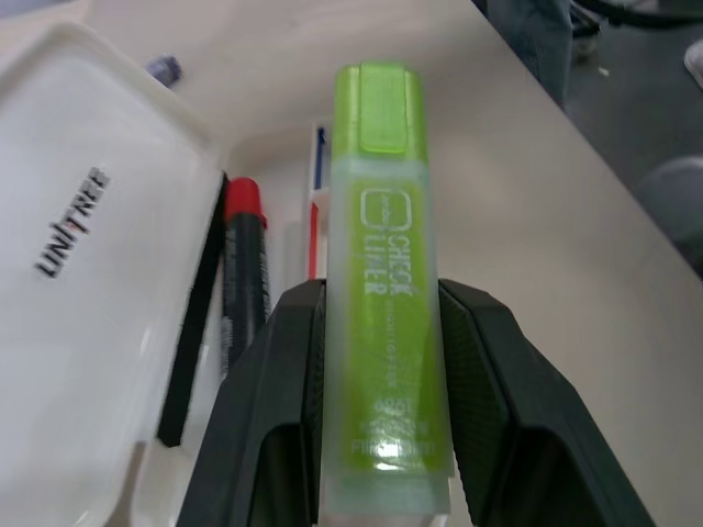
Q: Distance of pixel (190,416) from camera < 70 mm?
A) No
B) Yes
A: A) No
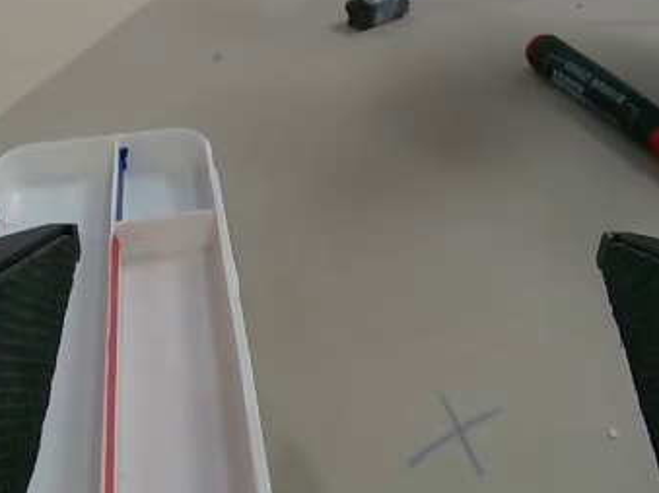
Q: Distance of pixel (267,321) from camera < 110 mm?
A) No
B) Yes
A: A) No
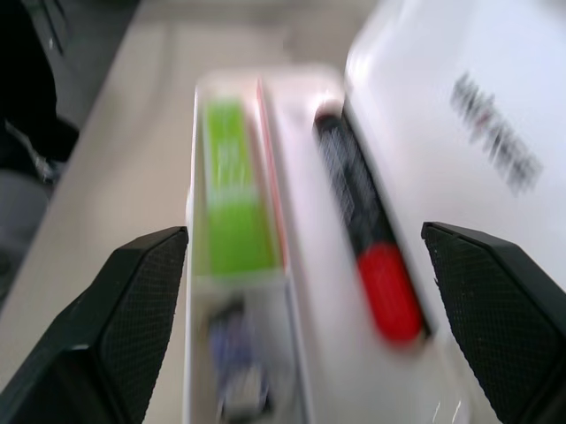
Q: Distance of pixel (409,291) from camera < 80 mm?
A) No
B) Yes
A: A) No
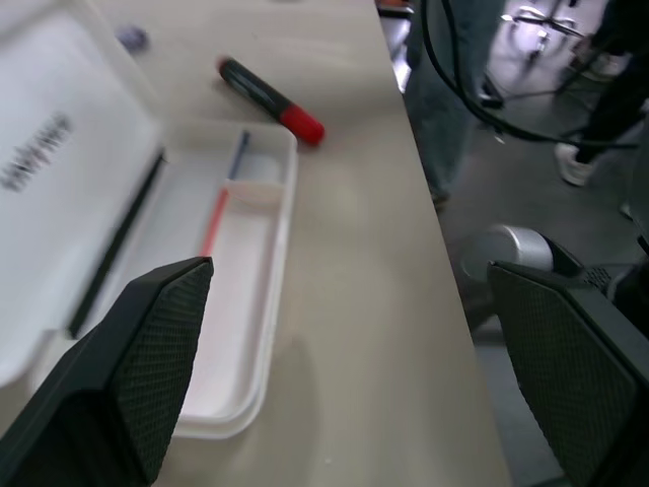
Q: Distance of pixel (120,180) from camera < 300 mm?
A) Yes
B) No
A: A) Yes
